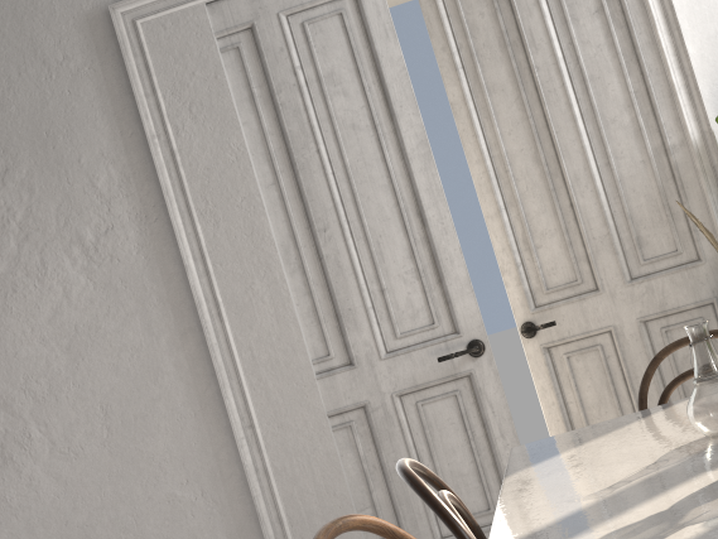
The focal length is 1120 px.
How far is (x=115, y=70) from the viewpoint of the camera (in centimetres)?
518

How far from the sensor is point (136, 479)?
5128mm

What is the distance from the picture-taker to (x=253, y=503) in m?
5.04

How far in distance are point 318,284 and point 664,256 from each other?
1542mm

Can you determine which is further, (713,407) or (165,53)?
(165,53)

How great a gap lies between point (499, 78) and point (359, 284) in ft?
3.87

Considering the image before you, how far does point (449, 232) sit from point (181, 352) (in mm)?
1324

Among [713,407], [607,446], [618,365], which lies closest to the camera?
[713,407]

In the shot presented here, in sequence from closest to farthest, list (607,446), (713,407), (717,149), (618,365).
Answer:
(713,407)
(607,446)
(717,149)
(618,365)

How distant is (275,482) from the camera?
16.5 feet

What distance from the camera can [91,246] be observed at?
518 centimetres

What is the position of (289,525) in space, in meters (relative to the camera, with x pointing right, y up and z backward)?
(-0.31, -1.14, -5.00)

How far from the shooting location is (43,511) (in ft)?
17.1

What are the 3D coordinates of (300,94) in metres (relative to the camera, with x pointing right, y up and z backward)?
(-0.26, 0.78, -5.05)

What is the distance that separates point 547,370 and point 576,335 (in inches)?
8.9

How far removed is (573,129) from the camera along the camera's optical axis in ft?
16.5

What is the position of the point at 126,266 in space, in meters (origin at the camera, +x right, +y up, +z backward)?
(-1.04, 0.01, -5.15)

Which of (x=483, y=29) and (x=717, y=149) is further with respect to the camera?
(x=483, y=29)

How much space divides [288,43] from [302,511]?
2.09 m

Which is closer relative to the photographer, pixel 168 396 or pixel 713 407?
pixel 713 407

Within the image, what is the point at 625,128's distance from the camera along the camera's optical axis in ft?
16.1

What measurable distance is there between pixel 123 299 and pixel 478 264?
41648mm

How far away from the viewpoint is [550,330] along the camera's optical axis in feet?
17.0
